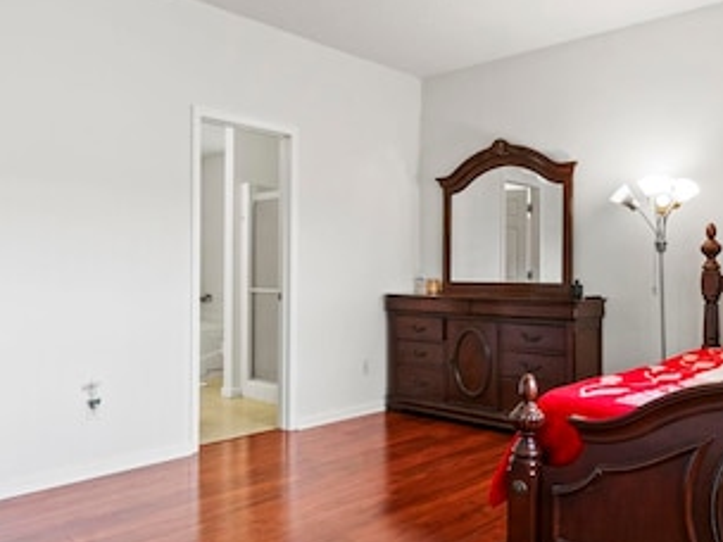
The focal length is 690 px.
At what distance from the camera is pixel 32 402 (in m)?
3.46

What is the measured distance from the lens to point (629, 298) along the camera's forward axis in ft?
14.7

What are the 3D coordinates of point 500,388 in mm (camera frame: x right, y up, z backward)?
(959, -805, -4721)

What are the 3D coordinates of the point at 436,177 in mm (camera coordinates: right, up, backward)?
(612, 764, -5564)

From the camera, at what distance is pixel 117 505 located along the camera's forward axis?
326 cm

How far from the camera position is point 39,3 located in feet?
11.3

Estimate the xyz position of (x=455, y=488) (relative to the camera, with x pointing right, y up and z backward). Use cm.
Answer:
(48, -110, -350)

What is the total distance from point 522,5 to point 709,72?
1.21 meters

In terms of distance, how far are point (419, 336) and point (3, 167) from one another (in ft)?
9.87

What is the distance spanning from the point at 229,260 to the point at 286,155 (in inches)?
61.2

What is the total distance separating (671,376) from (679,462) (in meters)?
0.78

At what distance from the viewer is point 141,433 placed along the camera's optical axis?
388 centimetres

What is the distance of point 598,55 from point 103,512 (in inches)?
159

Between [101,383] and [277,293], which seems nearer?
[101,383]

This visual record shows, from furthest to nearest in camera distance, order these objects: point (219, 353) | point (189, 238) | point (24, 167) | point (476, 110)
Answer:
point (219, 353), point (476, 110), point (189, 238), point (24, 167)

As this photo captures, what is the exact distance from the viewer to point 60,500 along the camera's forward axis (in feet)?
10.9

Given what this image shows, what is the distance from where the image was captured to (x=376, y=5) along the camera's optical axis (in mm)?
4165

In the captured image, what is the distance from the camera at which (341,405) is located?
5055 mm

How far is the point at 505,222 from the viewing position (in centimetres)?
512

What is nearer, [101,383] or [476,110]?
[101,383]

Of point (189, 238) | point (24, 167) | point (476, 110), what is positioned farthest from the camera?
point (476, 110)

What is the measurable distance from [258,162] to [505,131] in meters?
2.31
